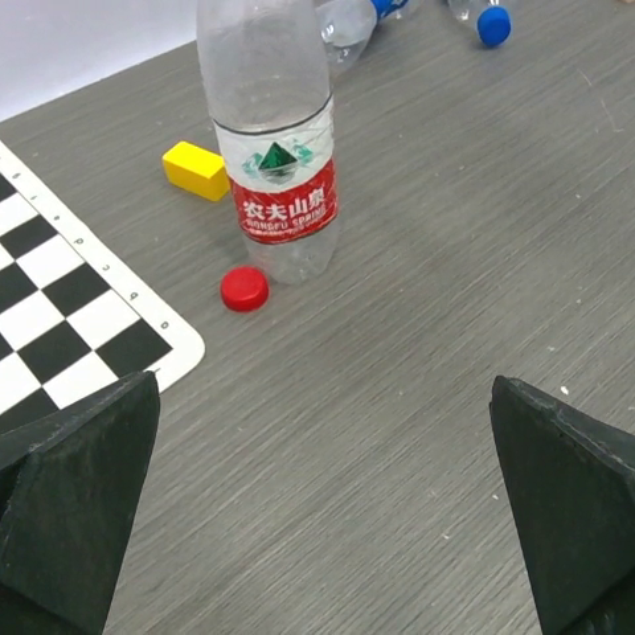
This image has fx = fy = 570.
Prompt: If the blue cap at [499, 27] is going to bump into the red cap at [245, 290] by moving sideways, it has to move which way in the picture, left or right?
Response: left

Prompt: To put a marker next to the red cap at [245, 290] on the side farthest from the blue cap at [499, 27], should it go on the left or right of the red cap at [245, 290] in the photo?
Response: left

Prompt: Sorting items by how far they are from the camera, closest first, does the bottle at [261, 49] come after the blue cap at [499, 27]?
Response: no

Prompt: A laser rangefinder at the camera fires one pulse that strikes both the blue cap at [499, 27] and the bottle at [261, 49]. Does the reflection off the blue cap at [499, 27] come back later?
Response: yes

